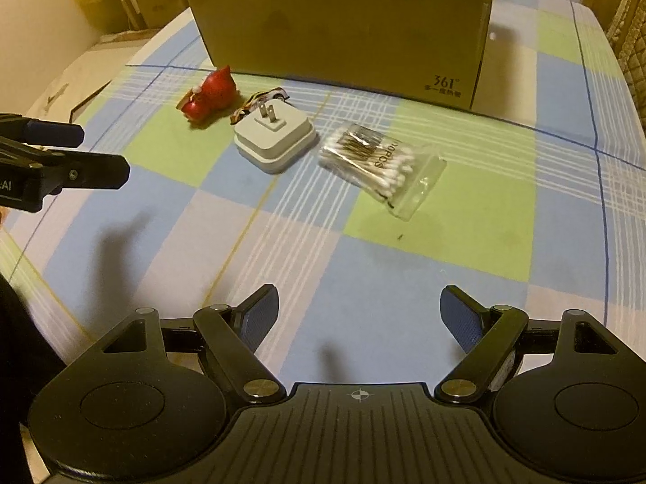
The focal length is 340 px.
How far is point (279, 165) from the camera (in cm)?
29.2
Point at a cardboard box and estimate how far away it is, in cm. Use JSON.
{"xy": [391, 13], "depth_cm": 26.0}
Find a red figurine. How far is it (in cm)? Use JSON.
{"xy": [216, 94], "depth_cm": 32.5}
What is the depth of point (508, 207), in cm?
26.5
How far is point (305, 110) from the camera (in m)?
0.34
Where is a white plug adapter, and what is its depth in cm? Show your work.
Pixel: (276, 133)
Opposite edges: (246, 158), (301, 111)
Size in the image = √((301 - 246)² + (158 - 111)²) = 72 px
Physical size ≈ 6.5 cm
Distance = focal length · physical size / size in the image = 340 · 6.5 / 72 = 30.7 cm
